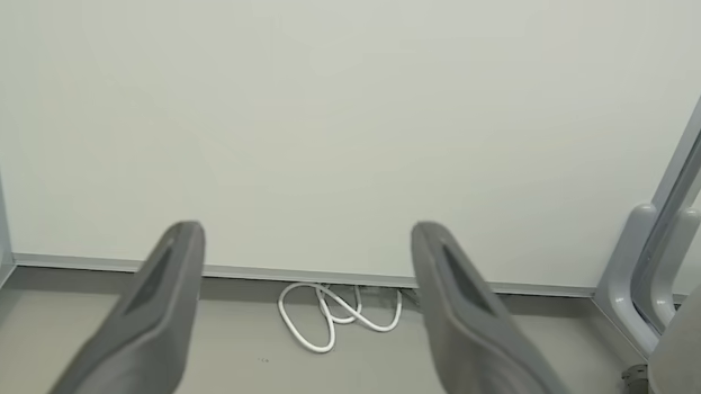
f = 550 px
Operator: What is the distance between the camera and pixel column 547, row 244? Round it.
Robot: ~34 in
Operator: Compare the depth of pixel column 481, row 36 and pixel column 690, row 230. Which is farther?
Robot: pixel column 690, row 230
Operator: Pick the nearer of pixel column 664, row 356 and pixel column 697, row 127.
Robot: pixel column 664, row 356
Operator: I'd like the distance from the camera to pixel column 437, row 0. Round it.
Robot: ~26 in
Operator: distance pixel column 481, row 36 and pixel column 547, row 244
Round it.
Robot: ~14 in
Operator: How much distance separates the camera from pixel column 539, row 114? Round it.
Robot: ~30 in
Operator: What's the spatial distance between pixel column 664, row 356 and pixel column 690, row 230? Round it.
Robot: ~12 in
